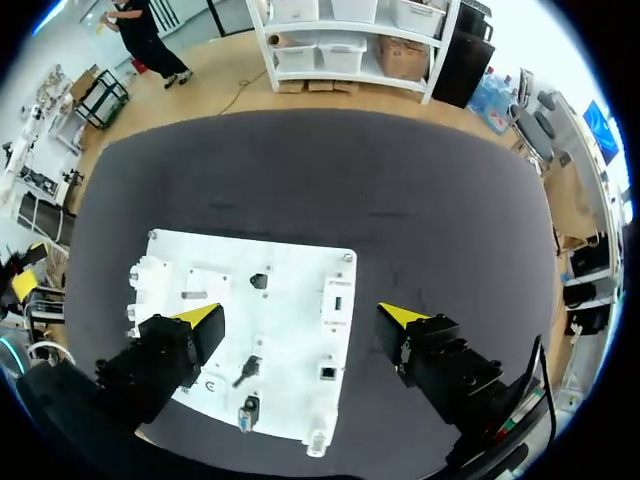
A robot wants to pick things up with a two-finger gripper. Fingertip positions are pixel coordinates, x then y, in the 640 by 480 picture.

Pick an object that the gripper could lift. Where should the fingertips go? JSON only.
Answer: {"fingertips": [[311, 300], [361, 304]]}

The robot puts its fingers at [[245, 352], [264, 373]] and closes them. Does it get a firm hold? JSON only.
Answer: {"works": true}

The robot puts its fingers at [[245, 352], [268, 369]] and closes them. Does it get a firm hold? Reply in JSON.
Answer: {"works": true}

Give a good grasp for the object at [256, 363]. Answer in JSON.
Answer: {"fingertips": [[242, 353], [269, 372]]}

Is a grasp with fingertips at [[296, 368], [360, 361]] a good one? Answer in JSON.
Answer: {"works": true}

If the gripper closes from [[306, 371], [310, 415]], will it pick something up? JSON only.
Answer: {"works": false, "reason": "misses"}

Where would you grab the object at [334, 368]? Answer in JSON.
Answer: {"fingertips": [[308, 368], [349, 367]]}

